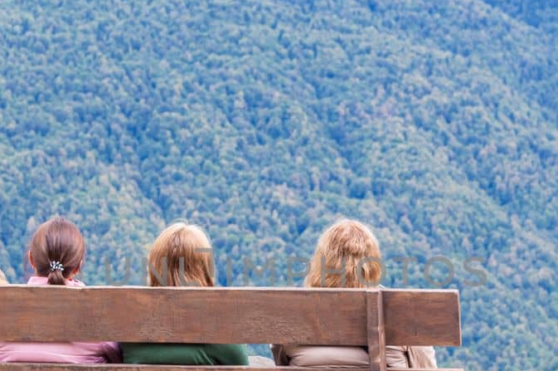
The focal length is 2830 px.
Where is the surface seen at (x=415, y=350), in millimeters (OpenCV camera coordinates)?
(381, 459, 7859)

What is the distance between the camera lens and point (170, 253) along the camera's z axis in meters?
7.90

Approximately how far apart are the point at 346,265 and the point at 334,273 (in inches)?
2.0

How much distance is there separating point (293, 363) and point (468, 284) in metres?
1.28

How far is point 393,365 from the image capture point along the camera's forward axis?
7710 millimetres

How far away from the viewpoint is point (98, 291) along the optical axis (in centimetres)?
756

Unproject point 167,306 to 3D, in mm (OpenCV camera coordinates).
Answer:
(-298, 322, 7515)

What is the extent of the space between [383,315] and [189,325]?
21.6 inches

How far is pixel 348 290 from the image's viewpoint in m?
7.33

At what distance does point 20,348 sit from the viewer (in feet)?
26.8

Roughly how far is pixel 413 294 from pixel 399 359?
1.63 ft

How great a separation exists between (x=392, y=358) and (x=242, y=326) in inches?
19.0

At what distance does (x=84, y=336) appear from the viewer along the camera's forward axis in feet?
25.2

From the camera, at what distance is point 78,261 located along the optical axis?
8.57 m

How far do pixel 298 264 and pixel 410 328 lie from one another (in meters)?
3.82

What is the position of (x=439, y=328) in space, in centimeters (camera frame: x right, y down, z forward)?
(41, 37, 726)

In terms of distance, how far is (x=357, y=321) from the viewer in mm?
7363

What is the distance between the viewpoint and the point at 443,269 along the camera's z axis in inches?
391
